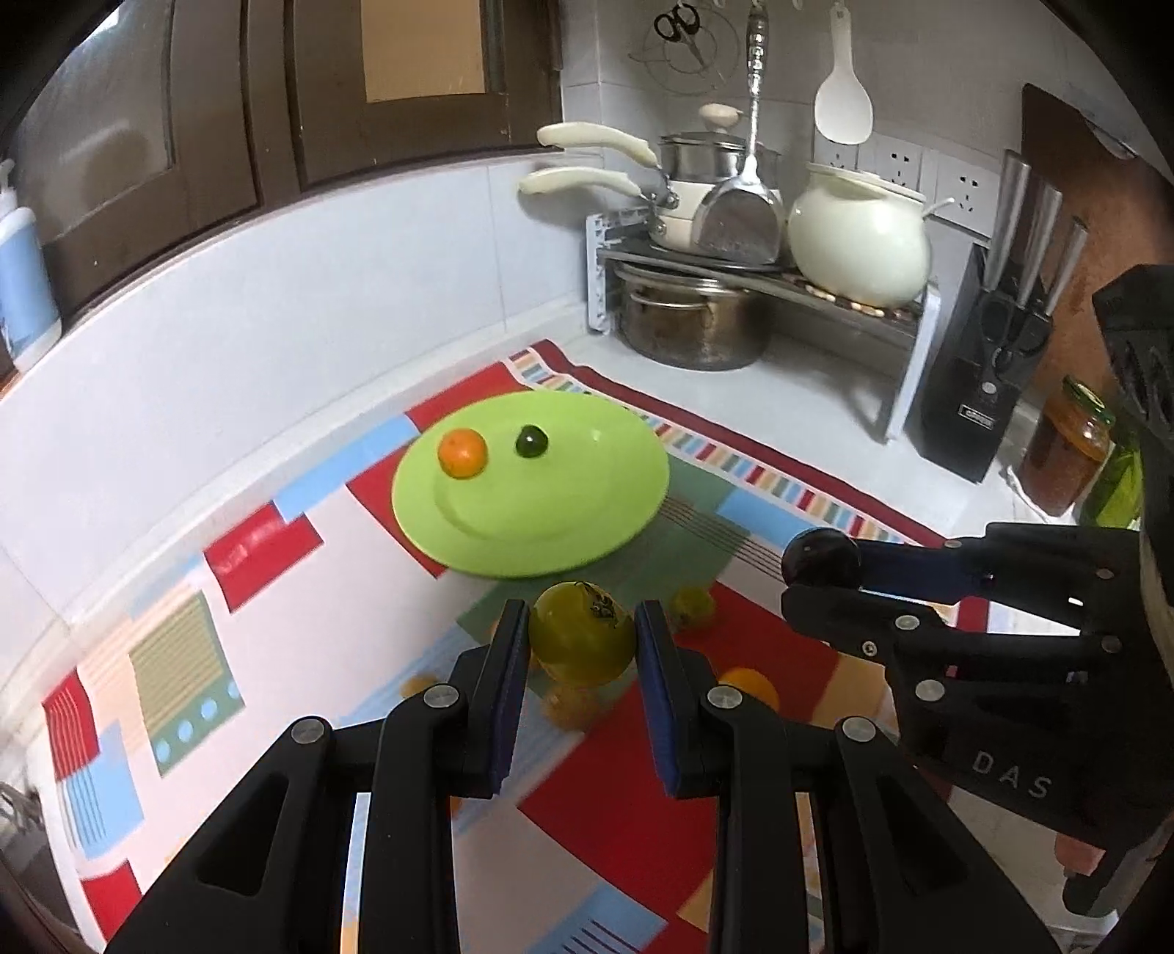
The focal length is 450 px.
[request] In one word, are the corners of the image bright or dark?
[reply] Dark
[request] How far is it from the item seen at (601,605) over to the small dark green fruit seen at (530,441)? Measure in cm. Answer in a sentence.
[reply] The distance is about 27.6 centimeters.
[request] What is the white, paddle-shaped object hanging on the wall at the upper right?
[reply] A rice paddle
[request] Not the length, the width: how wide is the small orange citrus seen at (463,452)? Measure in cm. Answer in a sentence.
[reply] It measures about 4.2 centimeters.
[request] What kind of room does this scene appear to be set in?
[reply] The scene appears to be set in a kitchen.
[request] Can you measure the patterned colourful mat seen at (294,646) to the round lime-green plate seen at (588,529)? Measure in cm. Tell me briefly.
[reply] Around 22.7 centimeters.
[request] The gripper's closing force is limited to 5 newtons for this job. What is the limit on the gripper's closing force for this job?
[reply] The gripper's closing force is limited to 5 newtons.
